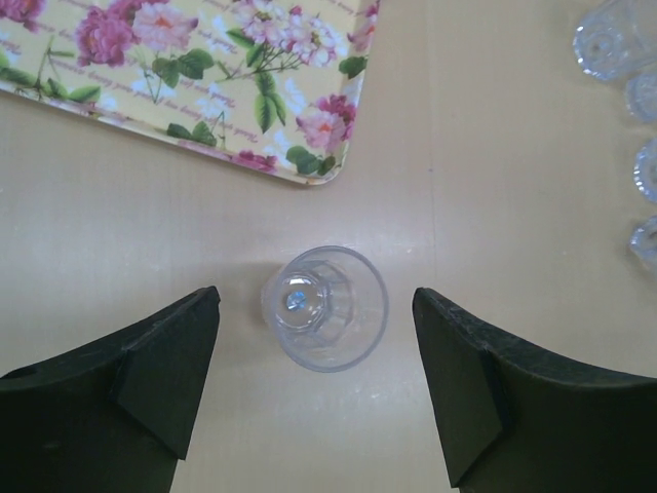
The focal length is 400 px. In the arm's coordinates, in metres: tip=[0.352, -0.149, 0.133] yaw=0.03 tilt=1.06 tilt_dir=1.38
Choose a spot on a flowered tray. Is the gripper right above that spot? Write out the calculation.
Flowered tray: at (247, 82)
Where the gripper would land: (257, 300)
Offset right in the picture ≈ -0.011 m
Offset up in the picture ≈ 0.141 m
Picture right, in the arm's axes = (cos(yaw), sin(yaw)) = (cos(0.03), sin(0.03)) = (1.000, 0.030)
Picture up, in the arm's axes = (-sin(yaw), cos(yaw)) = (-0.030, 1.000)
Move = offset right × picture right + offset up × picture up = -0.011 × (1.000, 0.030) + 0.141 × (-0.030, 1.000) = (-0.015, 0.141) m
Target = tip + move = (0.352, -0.149) + (-0.015, 0.141) = (0.337, -0.008) m
Distance to move = √((-0.015)² + 0.141²) = 0.142 m
Lined up (within 0.02 m)? 0.142 ≥ 0.02, so no
